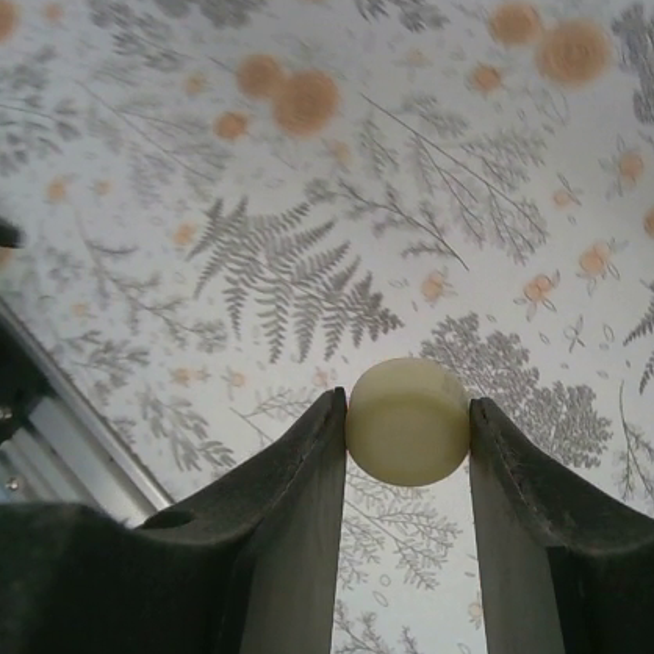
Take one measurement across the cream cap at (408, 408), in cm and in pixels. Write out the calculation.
True span ≈ 3.0 cm
Edge pixels: (408, 359), (408, 487)
Span in pixels = 487 − 359 = 128 px
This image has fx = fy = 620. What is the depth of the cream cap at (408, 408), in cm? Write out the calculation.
Depth = focal length × true span / span in pixels = 620 × 3.0 / 128 = 14.5 cm
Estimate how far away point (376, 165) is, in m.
0.392
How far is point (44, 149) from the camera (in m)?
0.459
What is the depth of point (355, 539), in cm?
37.3
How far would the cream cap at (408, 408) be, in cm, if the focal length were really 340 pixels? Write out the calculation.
Depth = focal length × true span / span in pixels = 340 × 3.0 / 128 = 8.0 cm
